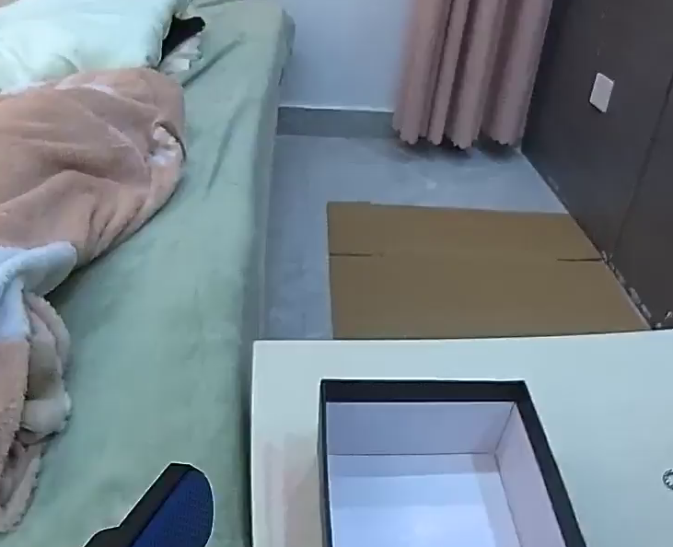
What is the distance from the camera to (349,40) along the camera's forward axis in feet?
5.50

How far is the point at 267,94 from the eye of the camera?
0.88m

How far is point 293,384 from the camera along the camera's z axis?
0.34 m

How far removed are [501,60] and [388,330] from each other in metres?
1.02

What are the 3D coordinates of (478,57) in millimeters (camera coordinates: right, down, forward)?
(396, -642, 1549)

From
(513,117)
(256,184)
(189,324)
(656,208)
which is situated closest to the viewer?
(189,324)

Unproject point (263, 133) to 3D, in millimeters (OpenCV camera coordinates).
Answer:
(-105, -193, 769)

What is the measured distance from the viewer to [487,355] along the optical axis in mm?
375

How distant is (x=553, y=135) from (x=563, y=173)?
0.484 ft

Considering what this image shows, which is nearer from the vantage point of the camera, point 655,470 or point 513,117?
point 655,470

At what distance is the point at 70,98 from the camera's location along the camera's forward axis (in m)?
0.51

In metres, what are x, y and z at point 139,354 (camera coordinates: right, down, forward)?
(-0.133, 0.051, 0.360)

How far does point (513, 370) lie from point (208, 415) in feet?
0.66

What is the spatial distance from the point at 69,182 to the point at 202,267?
145mm

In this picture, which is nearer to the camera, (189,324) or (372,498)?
(372,498)

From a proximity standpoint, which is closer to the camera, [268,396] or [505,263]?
[268,396]

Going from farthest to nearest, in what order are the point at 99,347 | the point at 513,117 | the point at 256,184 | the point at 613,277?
the point at 513,117
the point at 613,277
the point at 256,184
the point at 99,347

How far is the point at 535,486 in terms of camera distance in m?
0.24

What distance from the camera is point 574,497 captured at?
28.0 cm

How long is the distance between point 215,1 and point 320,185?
0.62 meters

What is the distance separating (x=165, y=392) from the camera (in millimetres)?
336

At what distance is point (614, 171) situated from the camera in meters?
1.27

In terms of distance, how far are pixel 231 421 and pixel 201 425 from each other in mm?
20
